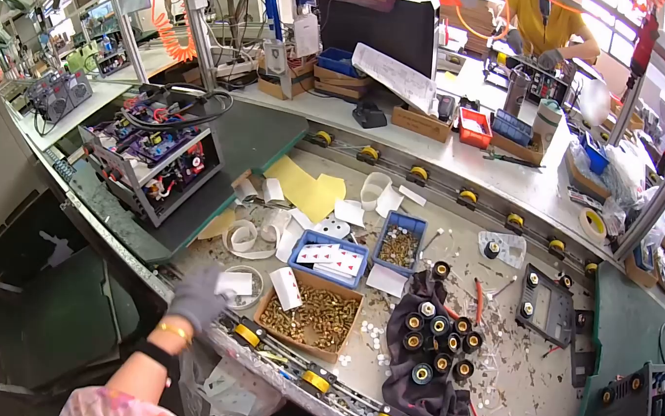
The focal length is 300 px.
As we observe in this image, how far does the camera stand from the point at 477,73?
1319 mm

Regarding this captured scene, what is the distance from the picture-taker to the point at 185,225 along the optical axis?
1.920ft

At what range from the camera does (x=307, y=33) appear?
0.67m

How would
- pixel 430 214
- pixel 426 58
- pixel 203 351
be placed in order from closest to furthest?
1. pixel 203 351
2. pixel 430 214
3. pixel 426 58

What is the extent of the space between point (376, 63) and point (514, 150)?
50.1 centimetres

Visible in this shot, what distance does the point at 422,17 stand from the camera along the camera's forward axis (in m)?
0.77

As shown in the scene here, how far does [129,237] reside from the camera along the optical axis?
54.3cm

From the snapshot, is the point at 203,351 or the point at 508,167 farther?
the point at 508,167

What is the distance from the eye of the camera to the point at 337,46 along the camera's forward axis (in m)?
0.91

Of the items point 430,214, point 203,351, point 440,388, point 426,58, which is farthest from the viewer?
point 426,58

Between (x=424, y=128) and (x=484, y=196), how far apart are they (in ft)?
0.84

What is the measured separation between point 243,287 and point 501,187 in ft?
2.26

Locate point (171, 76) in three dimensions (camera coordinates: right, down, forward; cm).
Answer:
(-147.2, -130.1, 238.9)

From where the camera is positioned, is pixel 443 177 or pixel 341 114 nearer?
pixel 443 177

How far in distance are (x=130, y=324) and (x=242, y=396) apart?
61.9 centimetres

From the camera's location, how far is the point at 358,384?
0.46 m

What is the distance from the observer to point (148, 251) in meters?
0.52

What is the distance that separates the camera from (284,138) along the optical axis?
0.83 meters

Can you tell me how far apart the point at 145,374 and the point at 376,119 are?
2.639 ft

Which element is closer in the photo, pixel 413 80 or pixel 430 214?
pixel 430 214

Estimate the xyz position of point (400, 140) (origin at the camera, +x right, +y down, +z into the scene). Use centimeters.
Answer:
(19.2, -19.0, 81.7)

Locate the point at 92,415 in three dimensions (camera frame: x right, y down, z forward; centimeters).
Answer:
(-23.3, 20.8, 17.3)

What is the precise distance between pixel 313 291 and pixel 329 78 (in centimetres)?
67.3
